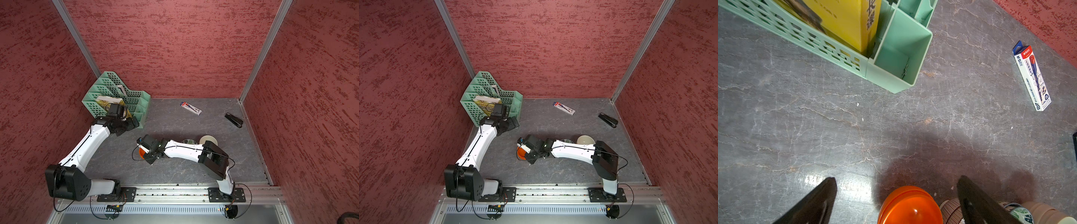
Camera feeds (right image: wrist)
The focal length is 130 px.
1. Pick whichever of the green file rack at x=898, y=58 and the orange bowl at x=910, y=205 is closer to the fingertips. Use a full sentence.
Of the green file rack at x=898, y=58 and the orange bowl at x=910, y=205, the one the claw is nearest to is the orange bowl.
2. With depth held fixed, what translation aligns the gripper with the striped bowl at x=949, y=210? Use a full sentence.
The gripper is lined up with the striped bowl at x=949, y=210 once it moves 0.104m to the right and 0.184m down.
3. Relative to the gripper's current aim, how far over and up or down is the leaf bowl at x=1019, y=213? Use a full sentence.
Depth aside, aligning with the leaf bowl at x=1019, y=213 needs a move of 0.296m to the right and 0.255m down.
